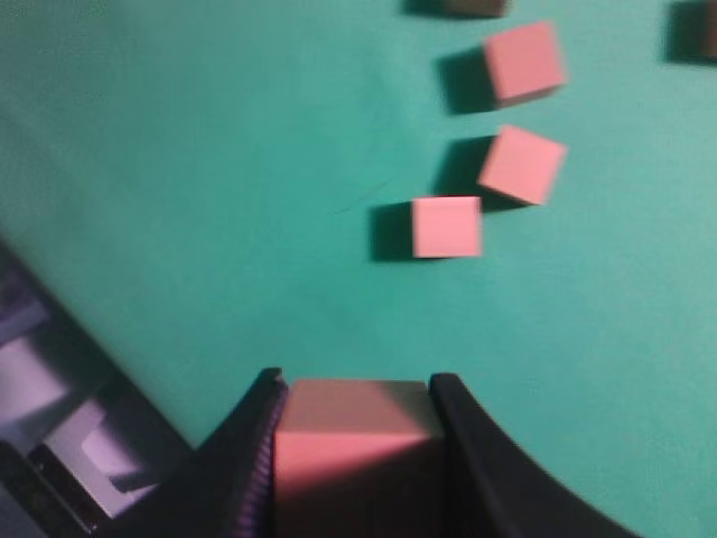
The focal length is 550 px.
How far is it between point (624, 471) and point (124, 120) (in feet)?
1.118

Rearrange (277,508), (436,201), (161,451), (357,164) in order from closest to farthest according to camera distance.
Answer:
1. (277,508)
2. (436,201)
3. (357,164)
4. (161,451)

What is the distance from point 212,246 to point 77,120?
111 millimetres

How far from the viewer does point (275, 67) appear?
1.018 feet

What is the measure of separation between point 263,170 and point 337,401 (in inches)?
8.80

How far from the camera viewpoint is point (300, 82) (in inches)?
12.15

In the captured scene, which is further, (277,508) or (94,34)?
(94,34)

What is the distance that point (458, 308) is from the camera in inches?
11.93

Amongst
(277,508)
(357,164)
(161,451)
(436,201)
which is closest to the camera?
(277,508)

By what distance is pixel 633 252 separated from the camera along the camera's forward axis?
288mm

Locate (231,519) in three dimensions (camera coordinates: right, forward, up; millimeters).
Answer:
(-17, 72, -35)

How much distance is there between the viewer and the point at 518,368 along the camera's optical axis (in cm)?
30.0

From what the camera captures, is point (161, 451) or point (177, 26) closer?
point (177, 26)

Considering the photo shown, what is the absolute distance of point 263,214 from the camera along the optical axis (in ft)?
1.037

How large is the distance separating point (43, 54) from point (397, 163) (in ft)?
0.734

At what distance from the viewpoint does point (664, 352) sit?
11.36 inches

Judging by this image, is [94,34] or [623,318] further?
[94,34]

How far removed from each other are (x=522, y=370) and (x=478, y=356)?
0.95 inches

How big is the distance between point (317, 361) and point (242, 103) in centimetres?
15.4

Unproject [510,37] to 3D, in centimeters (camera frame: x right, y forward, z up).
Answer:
(7.1, 26.3, 10.1)

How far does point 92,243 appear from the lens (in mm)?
331

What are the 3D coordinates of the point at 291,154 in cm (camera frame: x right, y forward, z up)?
(-3.9, 31.2, 5.4)

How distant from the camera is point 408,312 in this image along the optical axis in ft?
1.008
